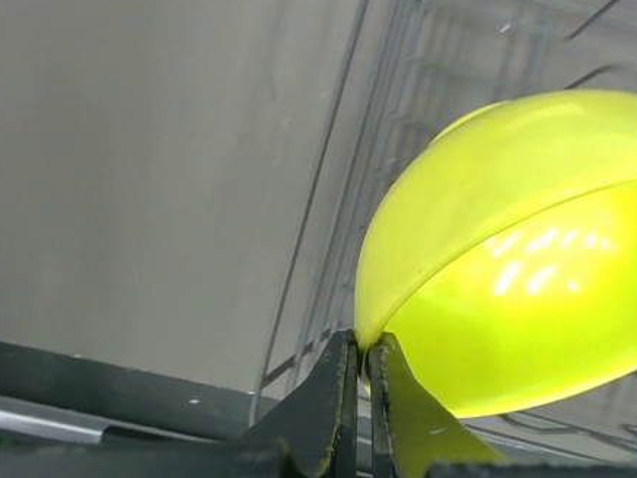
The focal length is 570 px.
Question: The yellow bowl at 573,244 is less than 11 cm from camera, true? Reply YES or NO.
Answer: NO

